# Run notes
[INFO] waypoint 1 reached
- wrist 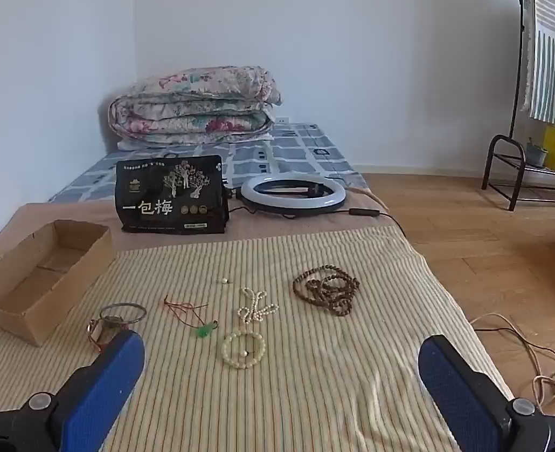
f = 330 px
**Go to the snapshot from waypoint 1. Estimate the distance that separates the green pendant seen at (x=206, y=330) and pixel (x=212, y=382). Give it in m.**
That's roughly 0.087 m.

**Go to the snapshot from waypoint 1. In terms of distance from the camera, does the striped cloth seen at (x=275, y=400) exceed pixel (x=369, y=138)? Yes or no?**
no

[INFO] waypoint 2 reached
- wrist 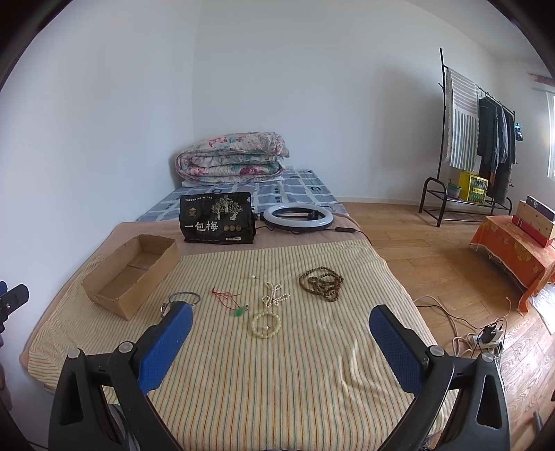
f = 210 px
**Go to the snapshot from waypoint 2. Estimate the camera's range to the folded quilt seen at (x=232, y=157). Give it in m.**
The depth is 1.276 m.

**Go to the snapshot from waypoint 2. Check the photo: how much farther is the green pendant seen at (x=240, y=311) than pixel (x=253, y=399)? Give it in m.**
Looks like 0.156 m.

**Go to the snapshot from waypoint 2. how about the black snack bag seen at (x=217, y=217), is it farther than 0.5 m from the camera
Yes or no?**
yes

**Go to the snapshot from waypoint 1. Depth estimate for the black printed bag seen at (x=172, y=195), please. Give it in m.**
0.647 m or so.

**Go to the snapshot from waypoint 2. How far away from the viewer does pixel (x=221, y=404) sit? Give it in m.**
Close to 0.234 m.

